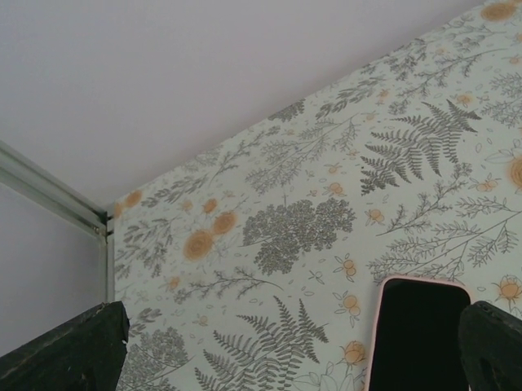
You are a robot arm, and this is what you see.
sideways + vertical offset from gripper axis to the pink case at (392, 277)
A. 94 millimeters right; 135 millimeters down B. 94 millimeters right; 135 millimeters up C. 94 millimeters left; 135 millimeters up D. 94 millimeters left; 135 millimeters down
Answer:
A
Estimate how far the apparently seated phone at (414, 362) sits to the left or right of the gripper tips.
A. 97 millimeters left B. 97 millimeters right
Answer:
B
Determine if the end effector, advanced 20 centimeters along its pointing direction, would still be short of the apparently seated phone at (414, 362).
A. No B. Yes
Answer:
A
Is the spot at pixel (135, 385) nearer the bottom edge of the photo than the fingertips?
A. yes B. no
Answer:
A
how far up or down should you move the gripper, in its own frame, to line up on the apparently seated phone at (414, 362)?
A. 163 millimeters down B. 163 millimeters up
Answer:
A
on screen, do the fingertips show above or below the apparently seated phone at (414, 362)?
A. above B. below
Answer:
A
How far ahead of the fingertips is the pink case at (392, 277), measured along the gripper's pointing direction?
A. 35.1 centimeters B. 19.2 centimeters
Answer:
B
